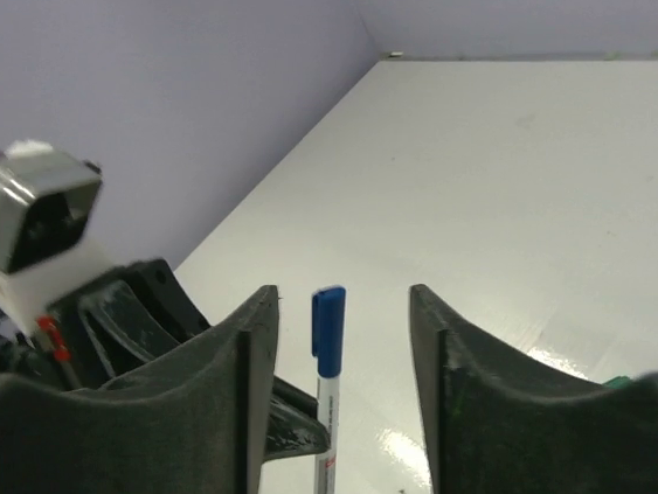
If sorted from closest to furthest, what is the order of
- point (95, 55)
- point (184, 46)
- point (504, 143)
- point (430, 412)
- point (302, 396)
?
point (430, 412) < point (302, 396) < point (504, 143) < point (95, 55) < point (184, 46)

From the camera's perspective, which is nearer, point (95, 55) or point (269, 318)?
point (269, 318)

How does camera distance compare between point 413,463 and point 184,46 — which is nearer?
point 413,463

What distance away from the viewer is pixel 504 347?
91 millimetres

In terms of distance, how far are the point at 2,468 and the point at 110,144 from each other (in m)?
0.71

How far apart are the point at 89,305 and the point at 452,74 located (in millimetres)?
656

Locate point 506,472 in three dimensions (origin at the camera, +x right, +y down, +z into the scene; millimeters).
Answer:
(24, 31, 62)

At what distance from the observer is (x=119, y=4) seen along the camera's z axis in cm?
62.0

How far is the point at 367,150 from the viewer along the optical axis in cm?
68.2

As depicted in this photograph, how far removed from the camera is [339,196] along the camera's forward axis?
0.64 metres

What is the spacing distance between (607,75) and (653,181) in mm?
191

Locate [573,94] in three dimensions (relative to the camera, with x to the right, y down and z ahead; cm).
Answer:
(29.3, -18.4, 53.4)

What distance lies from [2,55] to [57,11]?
0.283 feet

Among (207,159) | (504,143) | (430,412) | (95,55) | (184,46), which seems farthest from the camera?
(207,159)

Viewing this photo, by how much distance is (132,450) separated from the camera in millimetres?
55

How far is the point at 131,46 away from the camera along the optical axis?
2.109 feet

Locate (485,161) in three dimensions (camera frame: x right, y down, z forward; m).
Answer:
(0.186, -0.101, 0.536)

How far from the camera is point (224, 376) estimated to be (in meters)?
0.08

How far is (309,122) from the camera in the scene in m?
0.84

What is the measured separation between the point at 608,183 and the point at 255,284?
42.1cm

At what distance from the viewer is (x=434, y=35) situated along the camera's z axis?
2.478 feet

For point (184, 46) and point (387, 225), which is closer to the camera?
point (387, 225)

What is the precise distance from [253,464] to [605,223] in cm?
40.6
